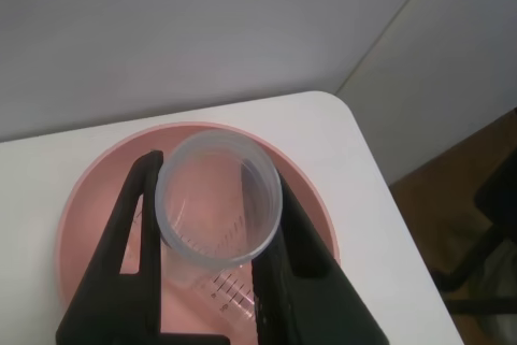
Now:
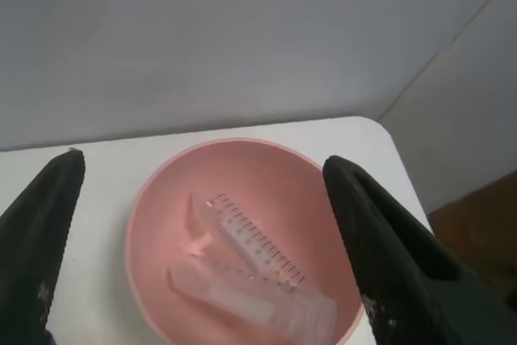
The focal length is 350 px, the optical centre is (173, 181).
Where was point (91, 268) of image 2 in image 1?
[29, 284]
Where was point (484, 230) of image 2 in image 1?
[440, 197]
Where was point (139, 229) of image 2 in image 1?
[71, 237]
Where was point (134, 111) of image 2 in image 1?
[66, 98]
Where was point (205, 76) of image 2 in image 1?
[142, 53]
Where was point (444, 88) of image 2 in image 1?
[401, 56]
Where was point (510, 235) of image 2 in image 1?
[462, 201]
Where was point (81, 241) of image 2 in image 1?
[14, 253]
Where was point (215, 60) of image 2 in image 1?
[150, 33]
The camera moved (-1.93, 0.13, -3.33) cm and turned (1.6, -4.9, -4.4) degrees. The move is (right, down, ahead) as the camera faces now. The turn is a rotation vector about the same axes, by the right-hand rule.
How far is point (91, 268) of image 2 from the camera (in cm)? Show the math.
Match in image 1: (29, 284)
Lens distortion: small
Corrected for the turn = (29, 284) rotated by (-1.6, 4.9, 4.4) degrees = (54, 281)
Parallax in x = 54 - 91 = -37 px
Pixels from centre = 54 - 173 = -119 px
Depth = (focal length * move right - pixels from centre * move ahead) / parallax = (350 * (-1.93) - (-119) * (-3.33)) / (-37) = (-675.5 - 396.27) / (-37) = -1071.77 / (-37) = 29.0 cm
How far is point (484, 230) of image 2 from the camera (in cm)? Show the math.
Match in image 1: (440, 197)
Lens distortion: small
Corrected for the turn = (440, 197) rotated by (-1.6, 4.9, 4.4) degrees = (489, 232)
Parallax in x = 489 - 484 = 5 px, too small to triangulate
Depth by eye ~ 101.4 cm
